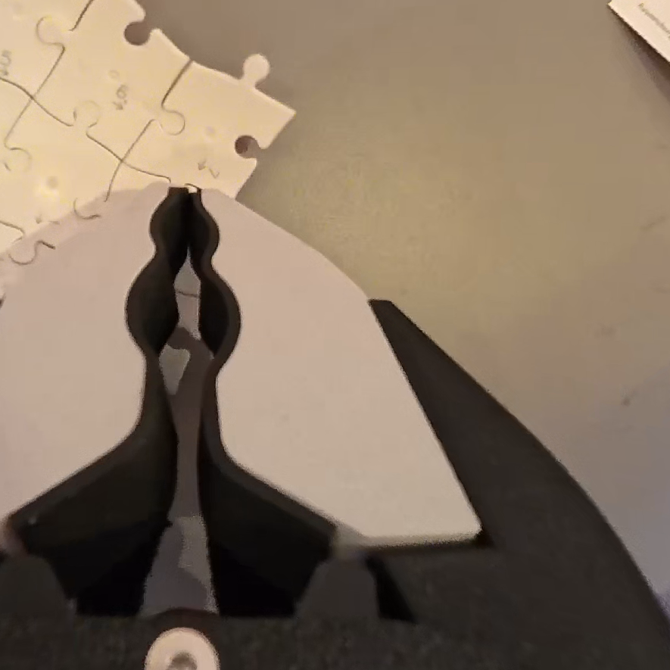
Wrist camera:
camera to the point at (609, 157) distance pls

18.0 cm

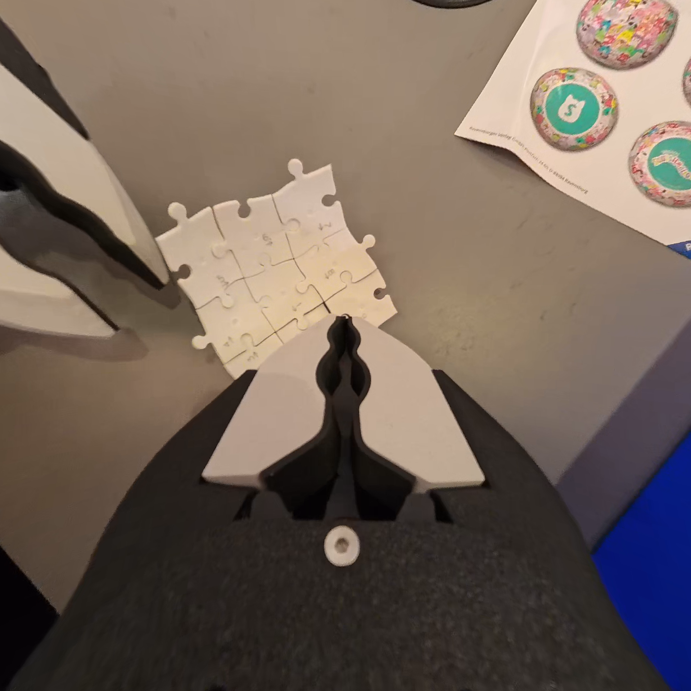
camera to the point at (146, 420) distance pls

15.0 cm

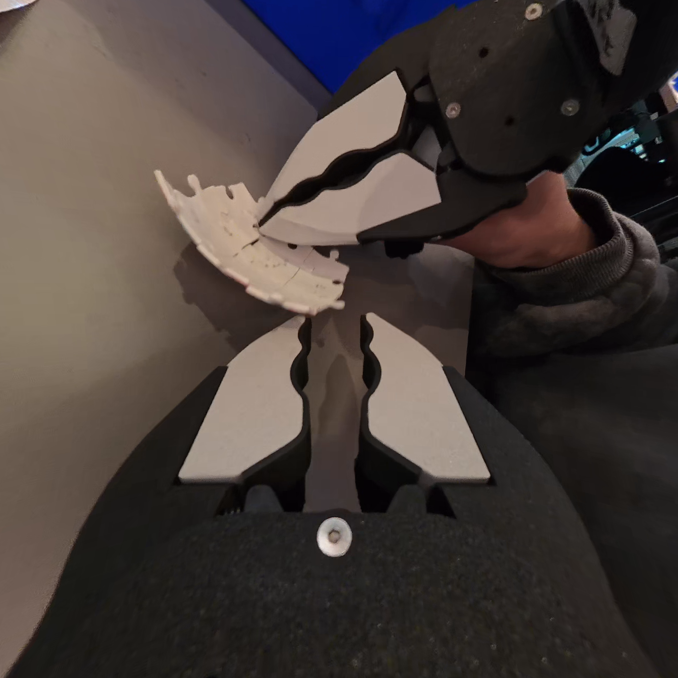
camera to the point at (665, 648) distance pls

13.6 cm

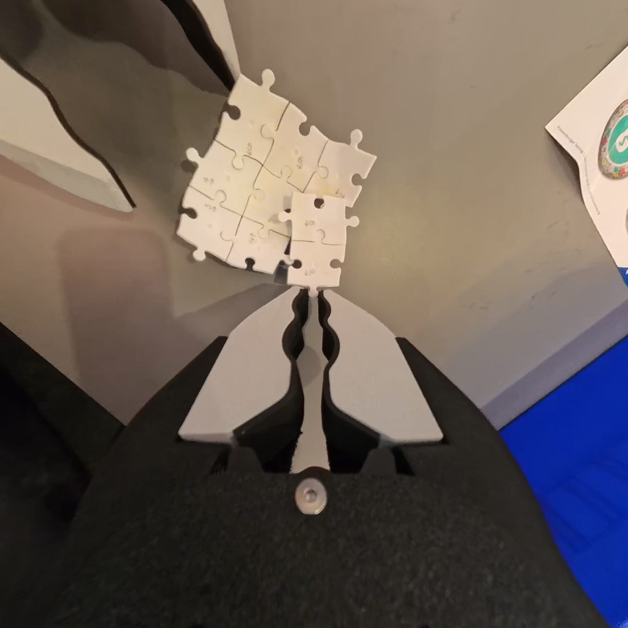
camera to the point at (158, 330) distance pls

15.3 cm

